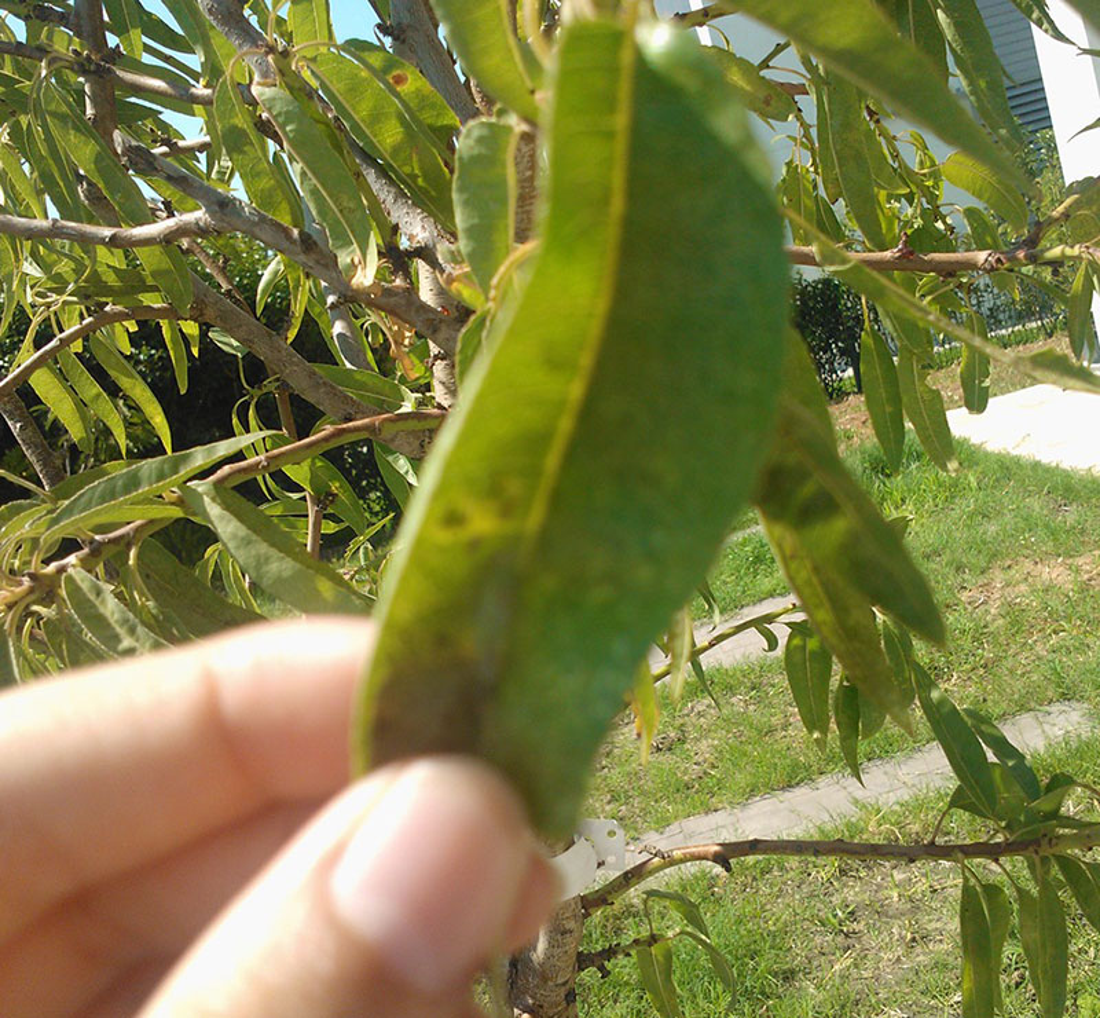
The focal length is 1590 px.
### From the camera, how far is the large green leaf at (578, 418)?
The distance from the camera to the large green leaf at (578, 418) is 14.0 cm.

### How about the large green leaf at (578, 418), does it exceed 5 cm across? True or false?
False

